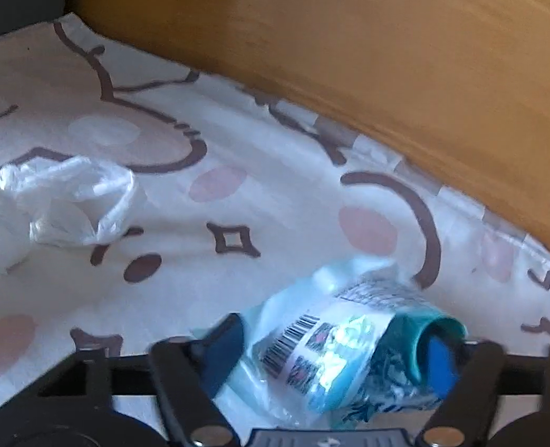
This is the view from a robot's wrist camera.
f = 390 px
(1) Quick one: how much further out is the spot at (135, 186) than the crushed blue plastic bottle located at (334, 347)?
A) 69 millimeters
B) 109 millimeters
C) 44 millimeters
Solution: A
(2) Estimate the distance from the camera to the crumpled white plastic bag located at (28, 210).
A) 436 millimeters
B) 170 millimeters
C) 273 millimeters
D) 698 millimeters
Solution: B
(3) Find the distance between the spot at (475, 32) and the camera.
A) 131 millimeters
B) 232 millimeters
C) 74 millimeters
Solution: B
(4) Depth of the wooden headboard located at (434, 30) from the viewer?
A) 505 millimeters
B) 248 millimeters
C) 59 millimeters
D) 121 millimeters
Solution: B
